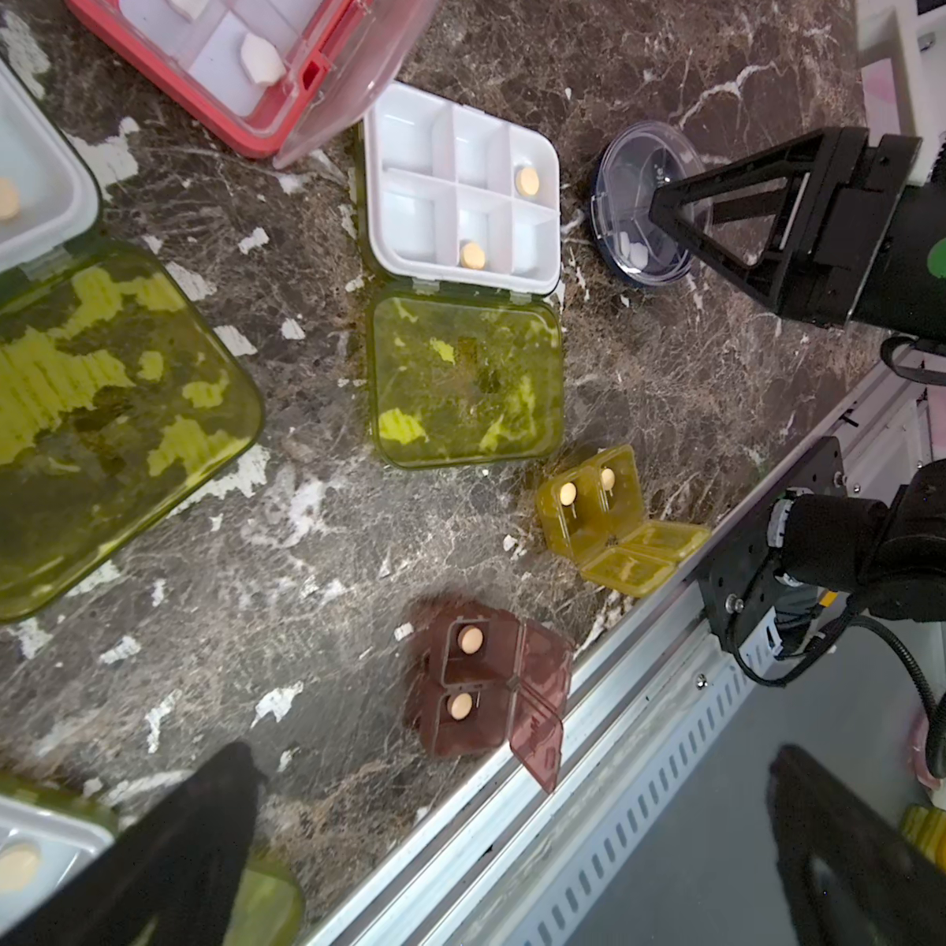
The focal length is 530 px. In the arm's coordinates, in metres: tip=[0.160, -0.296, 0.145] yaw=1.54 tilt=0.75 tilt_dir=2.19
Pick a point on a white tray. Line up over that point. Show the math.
White tray: pixel (463, 195)
Where the gripper would land: (298, 597)
Error right in the image ≈ 0.059 m
Error up in the image ≈ 0.149 m
Image right, in the arm's axes = (cos(yaw), sin(yaw)) = (cos(1.54), sin(1.54)) = (0.031, 1.000)
Image up, in the arm's axes = (-sin(yaw), cos(yaw)) = (-1.000, 0.031)
Move = error right × image right + error up × image up = 0.059 × (0.031, 1.000) + 0.149 × (-1.000, 0.031) = (-0.147, 0.064) m
Goal = tip + move = (0.160, -0.296) + (-0.147, 0.064) = (0.013, -0.232) m
Length of the move = √((-0.147)² + 0.064²) = 0.160 m
Lined up already (within 0.02 m)? 0.160 ≥ 0.02, so no
